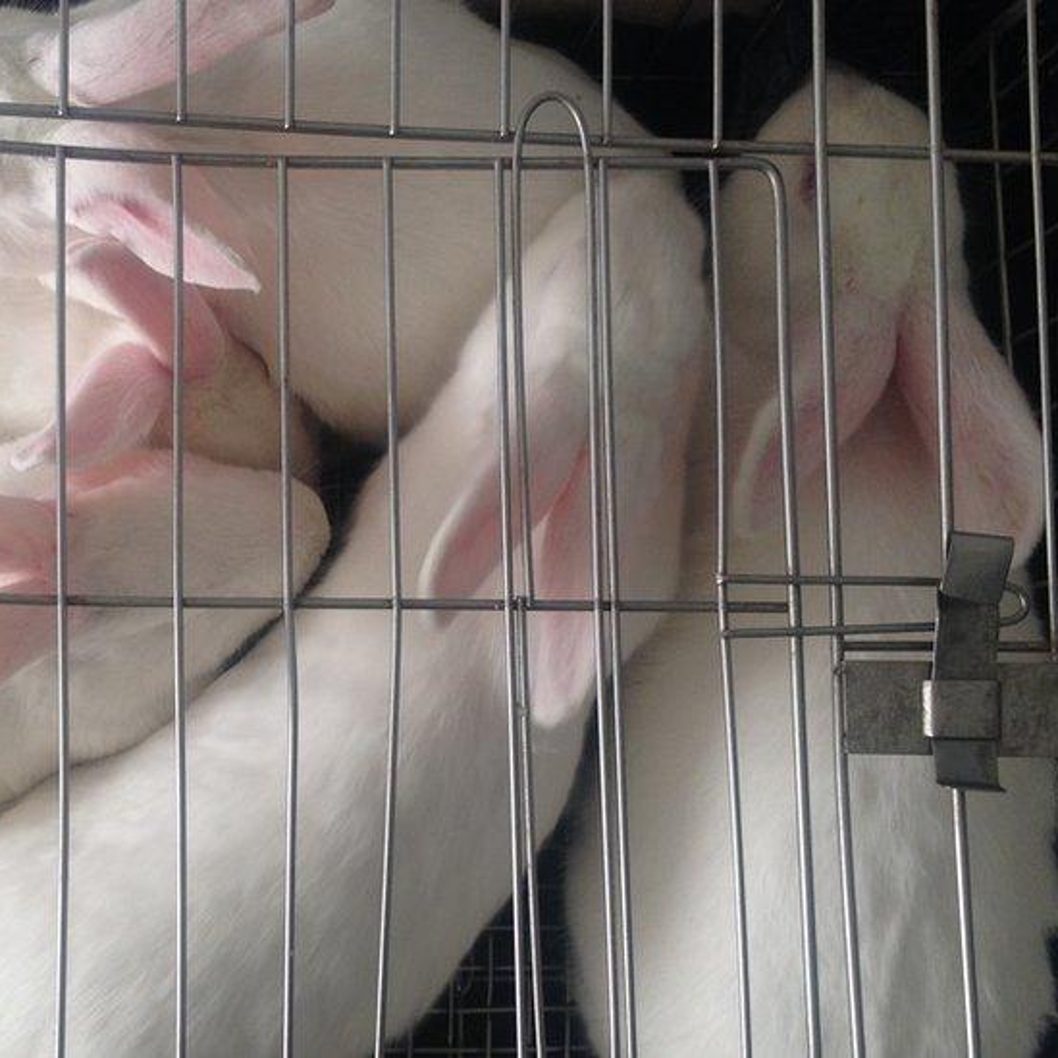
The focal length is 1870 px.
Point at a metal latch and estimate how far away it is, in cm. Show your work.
Pixel: (960, 683)
Opposite edges: (939, 783), (1006, 536)
Size in the image = √((1006 − 939)² + (783 − 536)²) = 256 px
Physical size ≈ 7.5 cm
Distance = focal length × physical size ÷ size in the image = 1870 × 7.5 ÷ 256 = 54.8 cm
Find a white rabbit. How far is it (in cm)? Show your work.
Pixel: (760, 665)
Opposite edges: (798, 1051), (875, 87)
Size in the image = √((875 − 798)² + (1051 − 87)²) = 967 px
Physical size ≈ 38.3 cm
Distance = focal length × physical size ÷ size in the image = 1870 × 38.3 ÷ 967 = 74.1 cm
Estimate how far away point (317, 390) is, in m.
0.812
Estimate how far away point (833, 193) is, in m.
0.721
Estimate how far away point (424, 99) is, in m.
0.774
